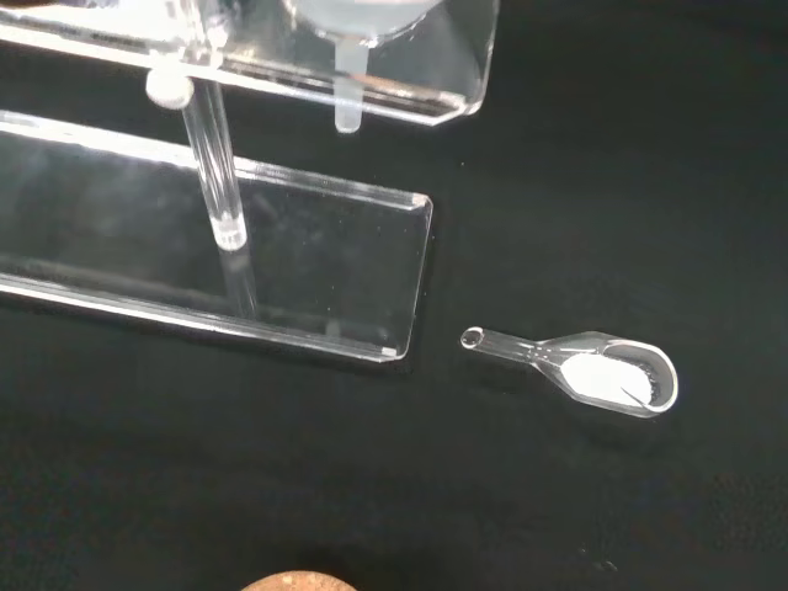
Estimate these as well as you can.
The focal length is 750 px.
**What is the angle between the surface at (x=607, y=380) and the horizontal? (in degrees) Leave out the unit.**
8

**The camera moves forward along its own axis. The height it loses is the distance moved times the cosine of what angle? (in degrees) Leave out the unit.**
25

